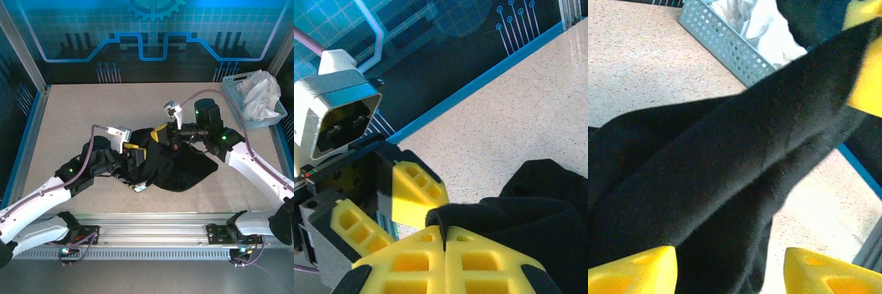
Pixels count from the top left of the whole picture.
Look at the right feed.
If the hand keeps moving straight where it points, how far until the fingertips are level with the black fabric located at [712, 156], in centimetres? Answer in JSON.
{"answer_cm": 1.8}
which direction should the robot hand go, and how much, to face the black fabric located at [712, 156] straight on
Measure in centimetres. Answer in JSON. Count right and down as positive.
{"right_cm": -0.7, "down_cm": -3.2}
